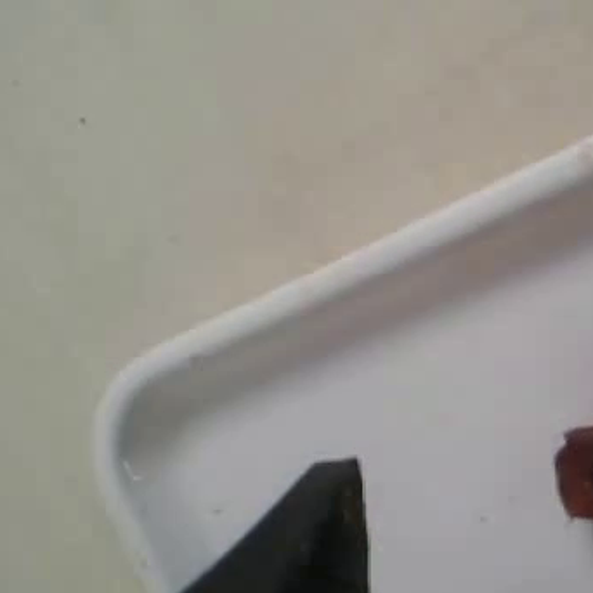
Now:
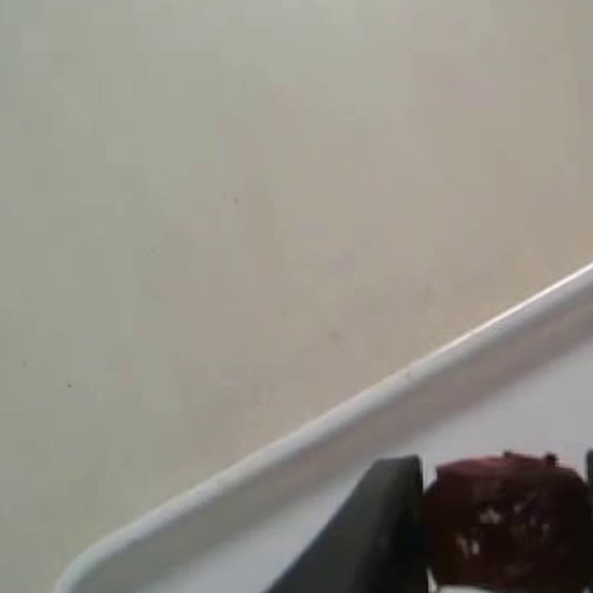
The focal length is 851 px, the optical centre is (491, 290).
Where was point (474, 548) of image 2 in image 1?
moved
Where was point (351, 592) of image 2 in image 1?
on the gripper
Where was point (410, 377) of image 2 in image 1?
[582, 161]
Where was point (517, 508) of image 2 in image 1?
moved
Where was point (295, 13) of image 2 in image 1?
out of view
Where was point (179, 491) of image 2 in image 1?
[248, 292]
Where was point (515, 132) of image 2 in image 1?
out of view
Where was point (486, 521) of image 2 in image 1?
moved
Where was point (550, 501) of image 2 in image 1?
moved
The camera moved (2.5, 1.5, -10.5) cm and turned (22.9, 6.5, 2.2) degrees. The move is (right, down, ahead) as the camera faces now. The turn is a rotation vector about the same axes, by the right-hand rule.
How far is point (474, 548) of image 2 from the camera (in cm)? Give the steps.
In image 1: it moved, so can't triangulate
Depth by eye ≈ 11.3 cm
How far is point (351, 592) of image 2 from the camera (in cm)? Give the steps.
In image 1: it moves with the camera, so can't triangulate
Depth by eye ≈ 8.2 cm
